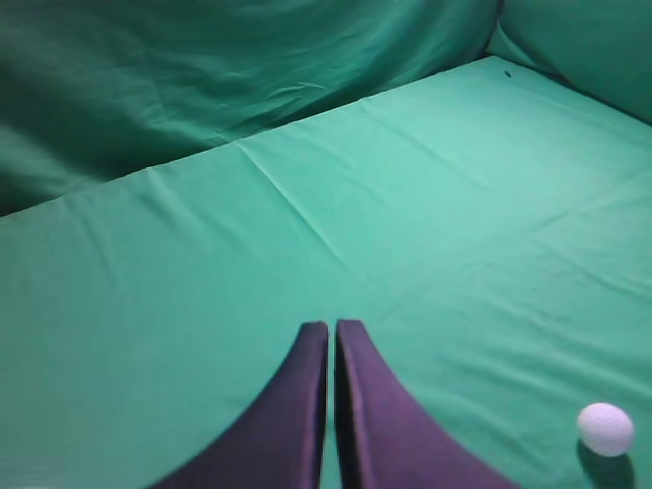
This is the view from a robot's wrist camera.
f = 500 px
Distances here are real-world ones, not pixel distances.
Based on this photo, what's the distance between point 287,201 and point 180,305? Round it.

0.17 metres

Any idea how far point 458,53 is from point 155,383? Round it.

0.68 metres

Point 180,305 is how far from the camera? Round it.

0.46 metres

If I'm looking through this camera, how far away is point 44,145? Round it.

0.52 metres

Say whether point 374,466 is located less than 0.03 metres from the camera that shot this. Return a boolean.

false

